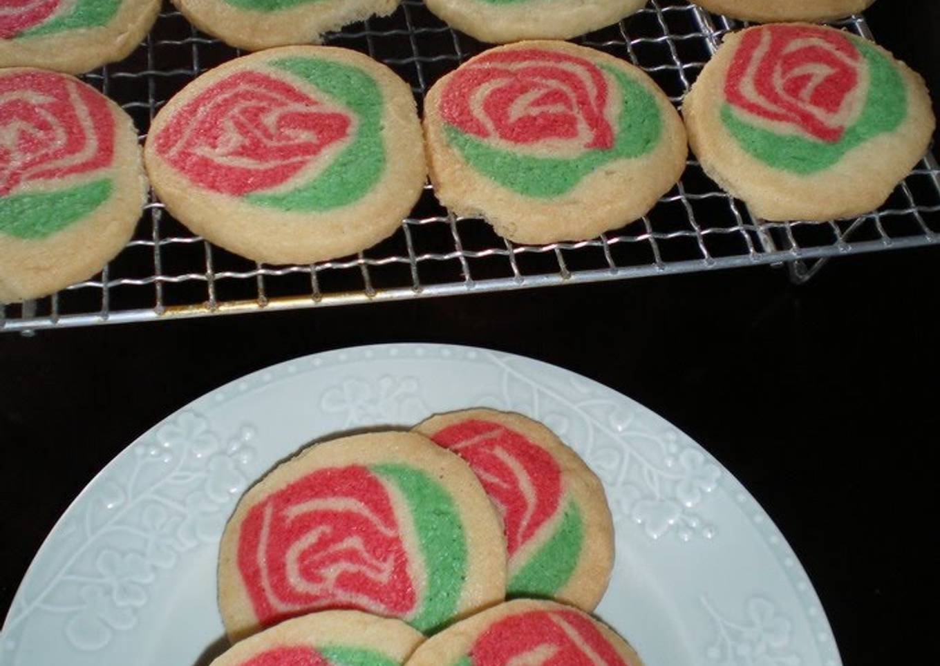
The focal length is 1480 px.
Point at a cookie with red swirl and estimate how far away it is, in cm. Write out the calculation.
Location: (362, 537)
Edges: (221, 553), (497, 522)
Apparent span = sqrt((497 - 221)^2 + (553 - 522)^2) = 278 px
Real span ≈ 6.8 cm
Depth = focal length * real span / apparent span = 1480 * 6.8 / 278 = 36.2 cm
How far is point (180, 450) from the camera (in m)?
0.383
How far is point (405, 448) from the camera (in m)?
0.373
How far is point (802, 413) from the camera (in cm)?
43.1
